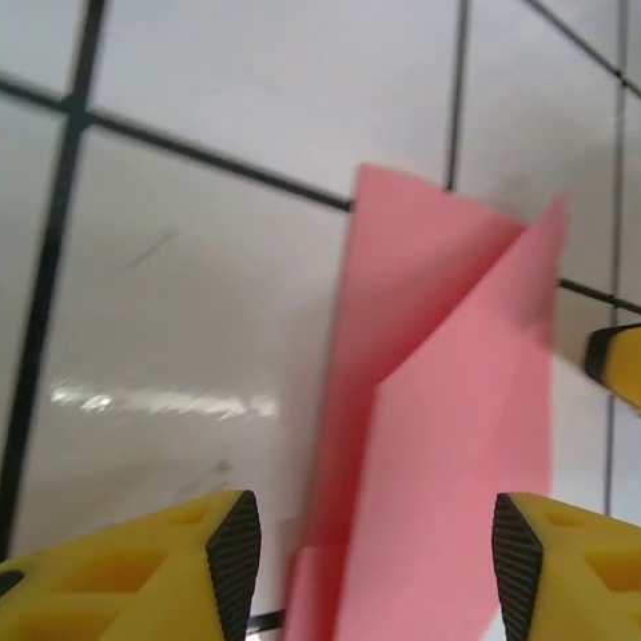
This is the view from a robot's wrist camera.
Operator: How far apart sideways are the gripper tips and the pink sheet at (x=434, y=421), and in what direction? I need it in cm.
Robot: Right by 1.6 centimeters.
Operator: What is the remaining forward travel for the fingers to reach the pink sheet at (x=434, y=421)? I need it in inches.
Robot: ~1.9 inches.
